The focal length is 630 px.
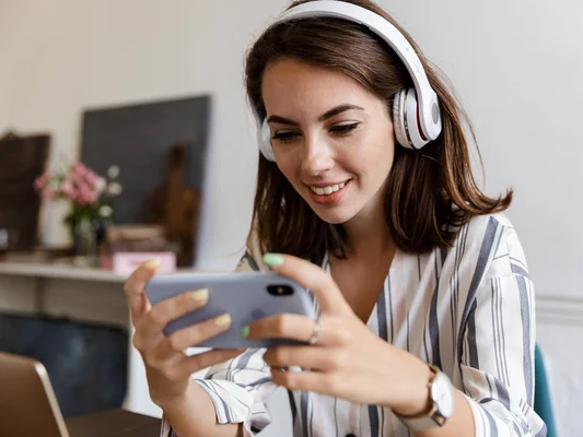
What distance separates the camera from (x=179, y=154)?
245 cm

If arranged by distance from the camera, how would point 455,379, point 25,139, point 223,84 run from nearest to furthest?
point 455,379 < point 223,84 < point 25,139

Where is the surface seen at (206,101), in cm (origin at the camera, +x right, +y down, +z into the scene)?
(-32, -45, 241)

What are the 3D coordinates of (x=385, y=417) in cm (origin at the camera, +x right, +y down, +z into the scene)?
(15, 32, 100)

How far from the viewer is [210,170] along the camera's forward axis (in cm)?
241

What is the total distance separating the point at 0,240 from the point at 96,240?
615 mm

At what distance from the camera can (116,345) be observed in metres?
2.54

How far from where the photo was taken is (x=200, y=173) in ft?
7.88

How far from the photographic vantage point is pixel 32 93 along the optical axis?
3.20 metres

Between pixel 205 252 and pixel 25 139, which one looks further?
pixel 25 139

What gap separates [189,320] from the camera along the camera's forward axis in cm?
66

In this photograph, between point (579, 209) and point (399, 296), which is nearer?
point (399, 296)

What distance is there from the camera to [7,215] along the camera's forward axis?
3105 millimetres

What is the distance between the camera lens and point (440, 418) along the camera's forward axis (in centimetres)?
65

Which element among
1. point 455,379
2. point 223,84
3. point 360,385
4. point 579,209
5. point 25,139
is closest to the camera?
point 360,385

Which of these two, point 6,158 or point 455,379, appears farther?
point 6,158

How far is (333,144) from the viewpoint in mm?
944

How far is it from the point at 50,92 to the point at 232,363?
2.47m

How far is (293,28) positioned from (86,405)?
203 centimetres

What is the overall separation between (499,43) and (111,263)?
1.49m

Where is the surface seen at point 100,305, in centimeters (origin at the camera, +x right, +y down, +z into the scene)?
(-86, 39, 286)

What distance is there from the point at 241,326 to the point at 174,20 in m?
2.19

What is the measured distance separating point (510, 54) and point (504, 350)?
106 centimetres
